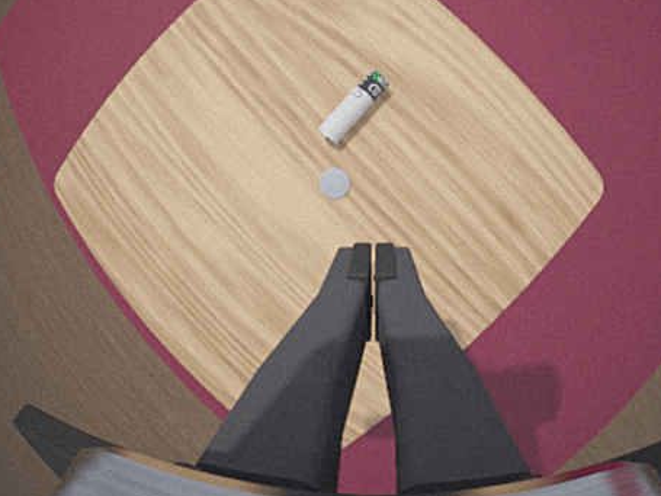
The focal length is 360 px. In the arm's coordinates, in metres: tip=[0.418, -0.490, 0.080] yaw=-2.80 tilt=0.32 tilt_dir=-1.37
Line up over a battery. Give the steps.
Battery: at (353, 106)
Spot straight below the gripper: (370, 236)
Error right in the picture ~ -0.010 m
Error up in the picture ~ 0.077 m
Picture right, in the arm's axes = (cos(yaw), sin(yaw)) = (cos(-2.80), sin(-2.80)) = (-0.942, -0.335)
Picture up, in the arm's axes = (-sin(yaw), cos(yaw)) = (0.335, -0.942)
Move = error right * picture right + error up * picture up = -0.010 * (-0.942, -0.335) + 0.077 * (0.335, -0.942) = (0.035, -0.069) m
Goal = tip + move = (0.418, -0.490) + (0.035, -0.069) = (0.453, -0.559) m
Distance to move = sqrt(0.035**2 + (-0.069)**2) = 0.077 m
Lined up before the move (within 0.02 m)? 0.077 >= 0.02, so no
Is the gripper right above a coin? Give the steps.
Coin: at (334, 182)
Spot straight below the gripper: (370, 236)
Error right in the picture ~ -0.022 m
Error up in the picture ~ 0.033 m
Picture right, in the arm's axes = (cos(yaw), sin(yaw)) = (cos(-2.80), sin(-2.80)) = (-0.942, -0.335)
Picture up, in the arm's axes = (-sin(yaw), cos(yaw)) = (0.335, -0.942)
Move = error right * picture right + error up * picture up = -0.022 * (-0.942, -0.335) + 0.033 * (0.335, -0.942) = (0.032, -0.024) m
Goal = tip + move = (0.418, -0.490) + (0.032, -0.024) = (0.450, -0.514) m
Distance to move = sqrt(0.032**2 + (-0.024)**2) = 0.040 m
Lined up (within 0.02 m)? 0.040 >= 0.02, so no
